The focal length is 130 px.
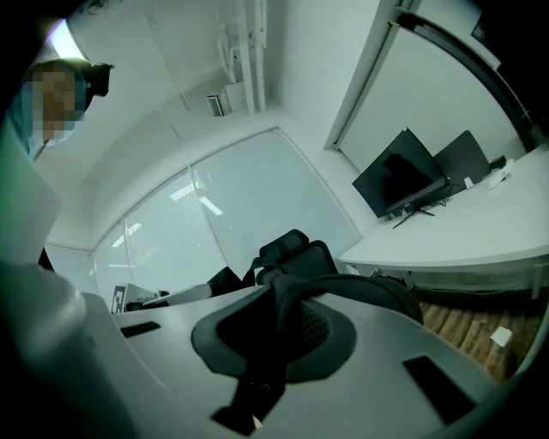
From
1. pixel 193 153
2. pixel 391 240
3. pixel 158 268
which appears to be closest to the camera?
pixel 391 240

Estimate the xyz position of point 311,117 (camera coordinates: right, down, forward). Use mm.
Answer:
(442, -1230, 1282)

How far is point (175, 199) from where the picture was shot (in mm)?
1291

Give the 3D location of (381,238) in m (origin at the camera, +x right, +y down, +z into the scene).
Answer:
(0.784, 0.136, 0.793)

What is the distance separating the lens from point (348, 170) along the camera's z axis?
1.327m

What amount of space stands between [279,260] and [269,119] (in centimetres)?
185.5

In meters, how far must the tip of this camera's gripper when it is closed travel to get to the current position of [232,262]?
1.124

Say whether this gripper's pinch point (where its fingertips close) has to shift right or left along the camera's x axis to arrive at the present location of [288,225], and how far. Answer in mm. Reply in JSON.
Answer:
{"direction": "right", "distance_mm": 135}

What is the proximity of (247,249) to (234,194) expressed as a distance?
574 millimetres

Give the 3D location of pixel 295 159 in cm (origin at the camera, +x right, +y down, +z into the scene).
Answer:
(23.6, -70.6, 139.5)

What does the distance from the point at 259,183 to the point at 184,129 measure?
5.532 feet

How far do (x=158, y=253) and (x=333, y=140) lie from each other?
2385 mm

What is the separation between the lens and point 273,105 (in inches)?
65.90

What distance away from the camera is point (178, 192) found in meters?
1.313

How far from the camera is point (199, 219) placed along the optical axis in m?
1.220

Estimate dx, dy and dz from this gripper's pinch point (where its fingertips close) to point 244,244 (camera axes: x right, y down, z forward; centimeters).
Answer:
(-27.6, 17.1, 104.8)

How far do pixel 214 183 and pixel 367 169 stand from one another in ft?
4.794

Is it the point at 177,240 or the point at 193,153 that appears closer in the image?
the point at 177,240

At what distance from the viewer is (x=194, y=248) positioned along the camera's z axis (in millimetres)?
1143

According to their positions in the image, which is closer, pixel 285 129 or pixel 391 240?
pixel 391 240

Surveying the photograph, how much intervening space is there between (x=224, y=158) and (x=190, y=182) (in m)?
0.500

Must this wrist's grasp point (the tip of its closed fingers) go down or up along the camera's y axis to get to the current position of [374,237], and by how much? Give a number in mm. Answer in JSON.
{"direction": "down", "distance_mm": 93}

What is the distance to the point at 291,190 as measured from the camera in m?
1.287

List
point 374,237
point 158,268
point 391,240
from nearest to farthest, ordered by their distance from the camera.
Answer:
1. point 391,240
2. point 374,237
3. point 158,268

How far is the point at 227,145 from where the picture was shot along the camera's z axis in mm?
1452

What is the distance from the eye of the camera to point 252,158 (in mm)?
1401

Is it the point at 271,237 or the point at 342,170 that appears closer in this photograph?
the point at 271,237
